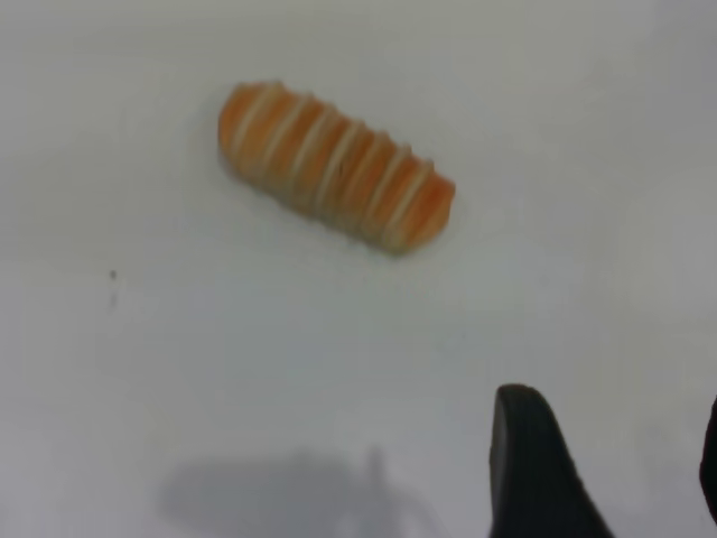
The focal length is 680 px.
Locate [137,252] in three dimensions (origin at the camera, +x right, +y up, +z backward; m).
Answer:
(-0.124, 0.013, -0.373)

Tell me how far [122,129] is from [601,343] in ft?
0.967

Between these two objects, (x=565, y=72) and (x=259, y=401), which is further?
(x=565, y=72)

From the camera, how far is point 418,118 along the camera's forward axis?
41.9 cm

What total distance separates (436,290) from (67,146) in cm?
22.2

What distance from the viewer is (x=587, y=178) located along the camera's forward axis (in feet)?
1.363

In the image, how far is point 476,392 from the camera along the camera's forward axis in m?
0.363

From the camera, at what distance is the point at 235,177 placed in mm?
392

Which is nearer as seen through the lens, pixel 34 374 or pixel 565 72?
pixel 34 374

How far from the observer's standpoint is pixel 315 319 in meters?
0.370

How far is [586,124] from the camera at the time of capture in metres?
0.429

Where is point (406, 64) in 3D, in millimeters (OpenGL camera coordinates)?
(25, 133, -432)

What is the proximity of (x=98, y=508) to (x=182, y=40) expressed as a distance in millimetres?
270

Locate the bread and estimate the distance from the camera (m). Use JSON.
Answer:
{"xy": [336, 167], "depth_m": 0.356}

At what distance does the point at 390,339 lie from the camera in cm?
37.0

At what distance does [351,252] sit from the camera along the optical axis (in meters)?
0.385

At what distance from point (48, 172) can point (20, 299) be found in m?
0.074

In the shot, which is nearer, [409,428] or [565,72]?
[409,428]
